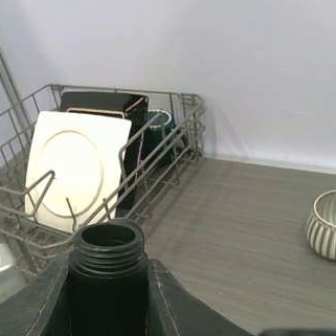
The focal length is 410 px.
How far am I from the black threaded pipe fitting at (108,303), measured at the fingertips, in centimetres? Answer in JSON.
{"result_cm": 3.3}
